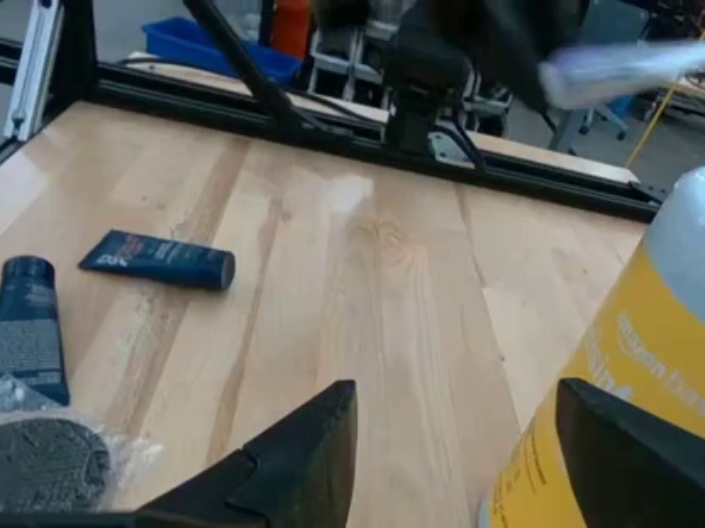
**Question:** State whether the dark cap seen at column 24, row 264 appears to the left or right of the gripper in the photo.
**Answer:** left

**Question:** Is the claw currently positioned left of the small dark bottle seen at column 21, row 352? Return a boolean.
**Answer:** false

**Question:** To be placed on the dark cap seen at column 24, row 264, does the small dark bottle have to go down or up in the frame?
**Answer:** up

